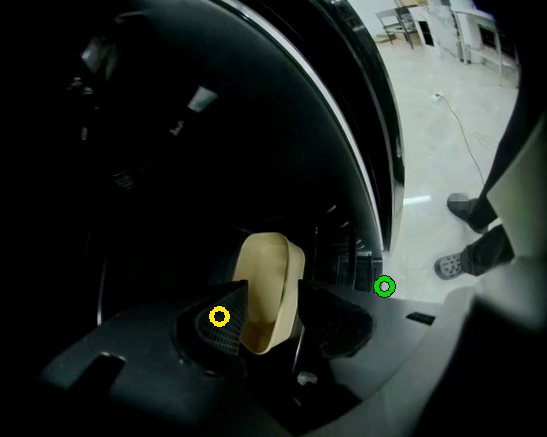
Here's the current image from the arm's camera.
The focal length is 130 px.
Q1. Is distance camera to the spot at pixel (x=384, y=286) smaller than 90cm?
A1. Yes

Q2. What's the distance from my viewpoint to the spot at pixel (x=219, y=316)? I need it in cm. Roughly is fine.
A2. 6cm

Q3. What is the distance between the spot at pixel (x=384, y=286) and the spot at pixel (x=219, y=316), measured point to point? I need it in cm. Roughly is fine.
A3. 85cm

